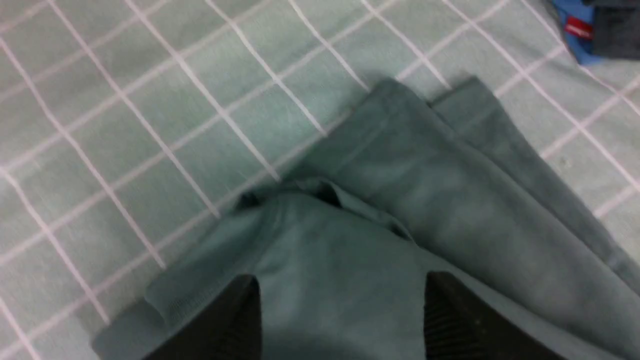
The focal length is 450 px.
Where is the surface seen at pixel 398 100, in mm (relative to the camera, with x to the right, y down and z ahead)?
(40, -51, 264)

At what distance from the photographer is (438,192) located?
9.76 inches

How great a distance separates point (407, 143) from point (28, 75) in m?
0.230

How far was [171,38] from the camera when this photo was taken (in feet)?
0.921

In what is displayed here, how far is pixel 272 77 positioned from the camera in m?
0.273

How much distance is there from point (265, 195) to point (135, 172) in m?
0.075

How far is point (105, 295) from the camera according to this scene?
238mm

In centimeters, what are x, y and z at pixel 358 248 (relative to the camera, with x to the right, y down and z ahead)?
(1.4, 2.9, 21.8)

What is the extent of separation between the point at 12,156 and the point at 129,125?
0.066 meters

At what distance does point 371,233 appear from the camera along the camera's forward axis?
22.4 centimetres

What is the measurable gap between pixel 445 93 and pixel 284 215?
0.121 meters

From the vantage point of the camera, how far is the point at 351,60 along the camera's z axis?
27.6cm

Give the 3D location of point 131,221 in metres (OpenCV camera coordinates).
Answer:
(-0.108, 0.018, 0.248)

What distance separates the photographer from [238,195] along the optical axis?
0.252 metres

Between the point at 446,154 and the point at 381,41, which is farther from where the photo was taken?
the point at 381,41

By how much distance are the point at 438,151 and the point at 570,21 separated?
0.122 meters

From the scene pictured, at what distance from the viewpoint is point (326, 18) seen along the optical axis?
28.4cm

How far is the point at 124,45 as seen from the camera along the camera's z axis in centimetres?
28.0

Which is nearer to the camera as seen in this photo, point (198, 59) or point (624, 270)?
point (624, 270)

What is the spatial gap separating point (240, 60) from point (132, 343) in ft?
0.553

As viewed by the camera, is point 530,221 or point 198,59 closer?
point 530,221
